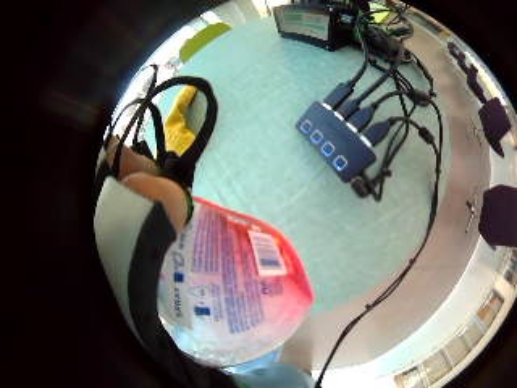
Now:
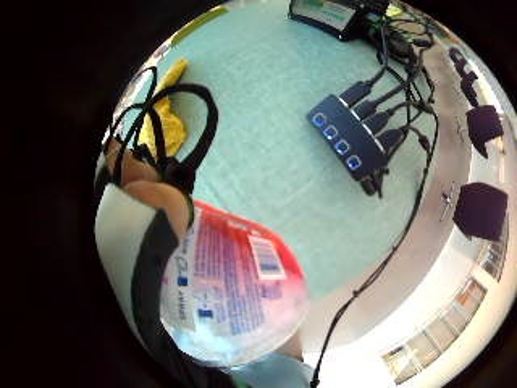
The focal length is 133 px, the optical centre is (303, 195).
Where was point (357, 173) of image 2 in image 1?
[346, 174]
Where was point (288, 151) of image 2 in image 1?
[282, 159]
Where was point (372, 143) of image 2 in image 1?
[358, 140]
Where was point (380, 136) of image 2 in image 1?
[366, 132]
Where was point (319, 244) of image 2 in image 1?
[317, 253]
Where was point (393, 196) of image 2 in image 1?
[401, 202]
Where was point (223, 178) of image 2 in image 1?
[228, 185]
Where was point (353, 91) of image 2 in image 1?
[335, 93]
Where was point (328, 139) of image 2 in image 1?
[315, 144]
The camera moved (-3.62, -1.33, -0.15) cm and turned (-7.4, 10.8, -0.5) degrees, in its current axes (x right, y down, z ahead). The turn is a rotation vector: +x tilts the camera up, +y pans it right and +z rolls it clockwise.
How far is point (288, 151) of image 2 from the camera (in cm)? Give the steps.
In image 1: (282, 159)
Lens distortion: small
Without the rotation = (282, 159) rotated by (7.4, -10.8, 0.5) degrees = (254, 137)
Parallax in x = 254 - 288 = -34 px
Pixels from centre = 254 - 303 = -49 px
Depth = (focal length * move right - pixels from centre * move ahead) / parallax = (133 * (-3.62) - (-49) * (-0.15)) / (-34) = (-481.46 - 7.35) / (-34) = -488.81 / (-34) = 14.4 cm
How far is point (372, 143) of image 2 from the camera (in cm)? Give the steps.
In image 1: (358, 140)
Lens distortion: too large to triangulate
Depth ≈ 10.6 cm
